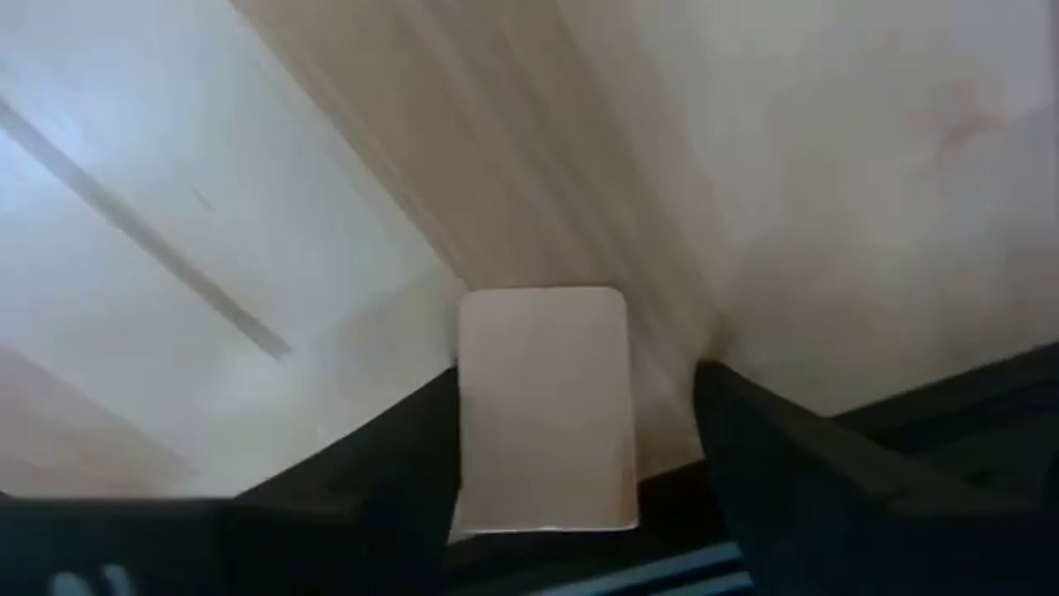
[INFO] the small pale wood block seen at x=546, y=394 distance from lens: 9 cm.
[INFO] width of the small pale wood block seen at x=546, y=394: 3 cm.
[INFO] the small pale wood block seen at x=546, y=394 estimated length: 4 cm.
